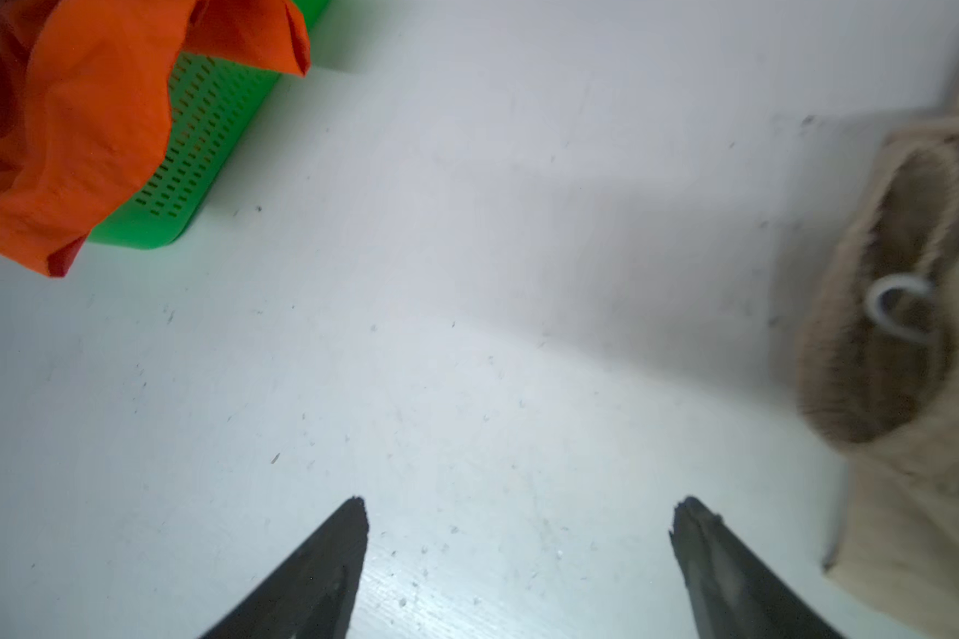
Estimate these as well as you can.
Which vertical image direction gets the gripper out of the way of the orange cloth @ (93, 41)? down
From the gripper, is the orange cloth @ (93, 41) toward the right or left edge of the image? left
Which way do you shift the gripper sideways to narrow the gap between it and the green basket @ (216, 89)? left
